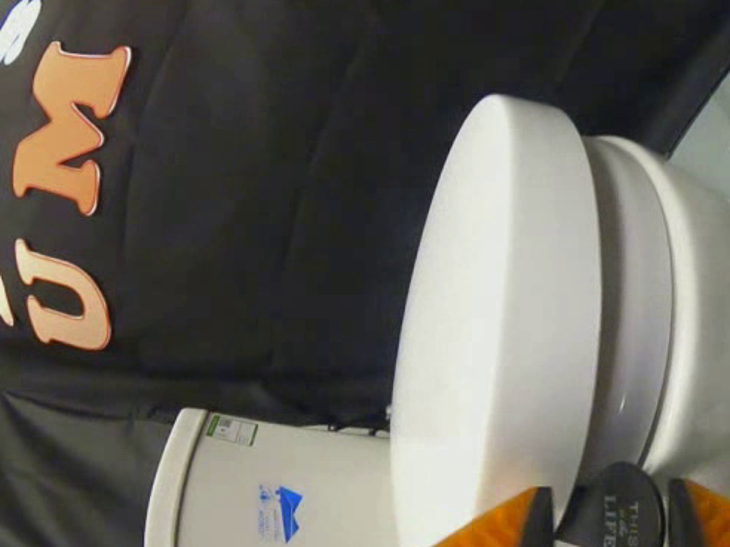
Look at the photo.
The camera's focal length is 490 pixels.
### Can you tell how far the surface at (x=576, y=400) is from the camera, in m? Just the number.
0.134

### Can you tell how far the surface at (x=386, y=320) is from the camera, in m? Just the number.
1.207

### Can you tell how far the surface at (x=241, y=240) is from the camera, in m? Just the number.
1.053

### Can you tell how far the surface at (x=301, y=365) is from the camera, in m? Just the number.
1.294

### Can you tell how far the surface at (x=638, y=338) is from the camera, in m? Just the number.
0.139

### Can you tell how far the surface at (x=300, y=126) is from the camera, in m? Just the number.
0.905

